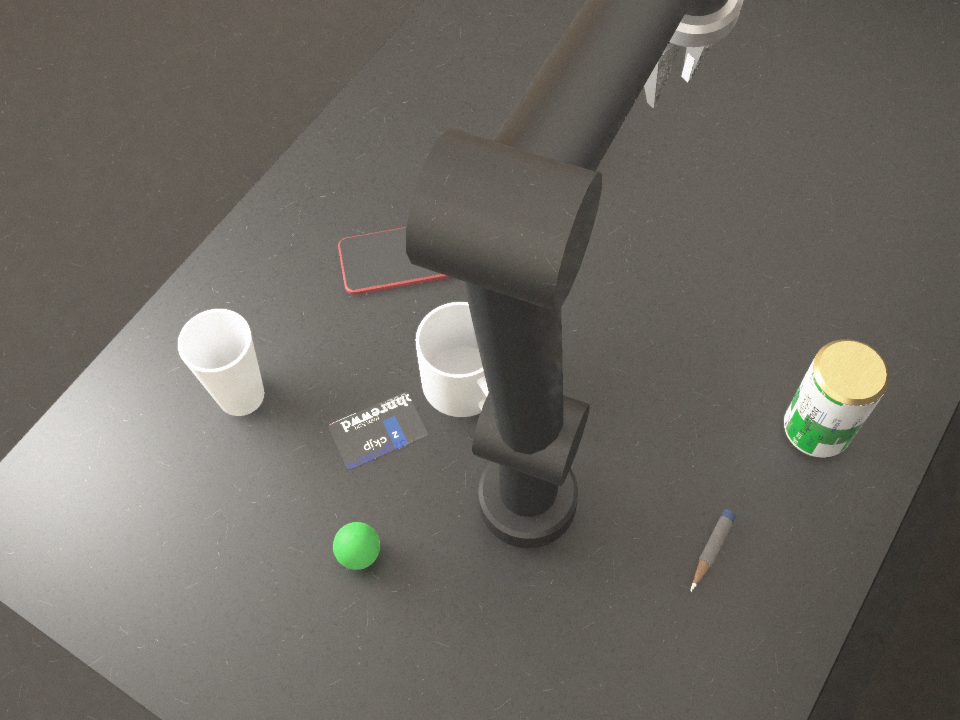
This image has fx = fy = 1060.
<question>Is the marker at column 714, row 545 less than 700 millimeters away from where the picture was taken?</question>
<answer>No</answer>
<question>Is the mug at column 451, row 355 less than 2000 millimeters away from where the picture was taken?</question>
<answer>Yes</answer>
<question>Is the ball at column 356, row 545 less than 600 millimeters away from where the picture was taken?</question>
<answer>No</answer>
<question>Is the card at column 377, row 430 less than 2300 millimeters away from where the picture was taken?</question>
<answer>Yes</answer>
<question>Is the spot at column 885, row 384 less than 600 millimeters away from where the picture was taken?</question>
<answer>No</answer>
<question>Is the spot at column 430, row 350 less than 2600 millimeters away from where the picture was taken?</question>
<answer>Yes</answer>
<question>does the spot at column 255, row 394 sit further than 2200 millimeters away from the lens</question>
<answer>No</answer>
<question>depth from camera for the spot at column 801, row 396
Tell me briefly.</question>
<answer>976 millimeters, roughly.</answer>
